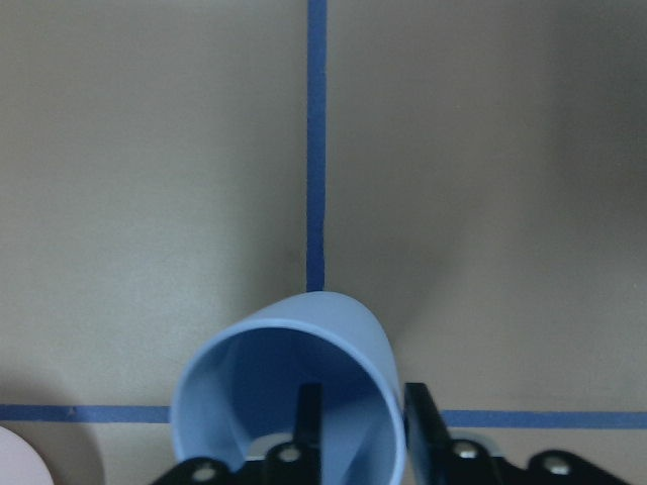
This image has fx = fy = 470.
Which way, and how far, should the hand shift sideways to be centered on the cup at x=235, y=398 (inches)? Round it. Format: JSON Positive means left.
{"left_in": 2}
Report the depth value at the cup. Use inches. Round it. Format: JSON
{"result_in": 8}
